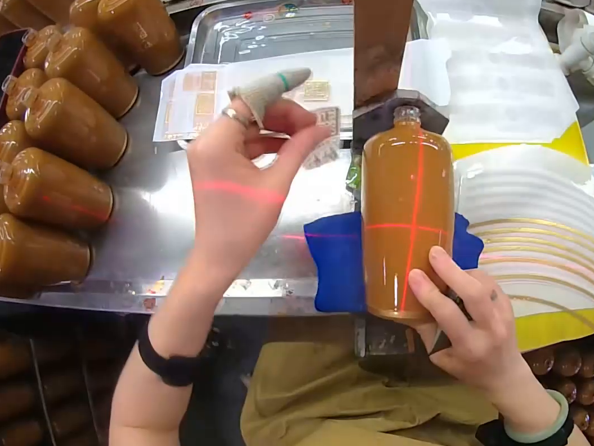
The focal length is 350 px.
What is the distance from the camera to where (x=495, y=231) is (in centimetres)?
35.4

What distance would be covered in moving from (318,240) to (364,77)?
0.176 metres

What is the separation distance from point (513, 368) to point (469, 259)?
0.429ft

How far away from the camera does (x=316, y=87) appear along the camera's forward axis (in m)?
0.434

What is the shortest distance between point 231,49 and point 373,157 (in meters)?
0.310

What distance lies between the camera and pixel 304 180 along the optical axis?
0.442 meters

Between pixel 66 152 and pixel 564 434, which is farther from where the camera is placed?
pixel 66 152

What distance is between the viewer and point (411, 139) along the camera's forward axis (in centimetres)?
28.8

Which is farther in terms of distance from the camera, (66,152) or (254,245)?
(66,152)

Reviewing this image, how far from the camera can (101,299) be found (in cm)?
44.4

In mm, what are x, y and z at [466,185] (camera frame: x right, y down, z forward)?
(191, -45, 362)

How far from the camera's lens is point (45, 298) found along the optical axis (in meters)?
0.462

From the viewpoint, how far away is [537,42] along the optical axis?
39.7 cm

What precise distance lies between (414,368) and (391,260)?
0.790 ft

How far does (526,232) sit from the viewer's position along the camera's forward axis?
0.348 metres

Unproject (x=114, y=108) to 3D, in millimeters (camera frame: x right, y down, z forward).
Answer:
(-287, -180, 466)

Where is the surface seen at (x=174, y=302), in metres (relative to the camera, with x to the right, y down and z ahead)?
(-0.094, 0.058, 0.246)

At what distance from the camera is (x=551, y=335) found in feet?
1.081

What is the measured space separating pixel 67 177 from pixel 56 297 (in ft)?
0.736

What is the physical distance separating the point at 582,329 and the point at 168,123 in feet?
2.040
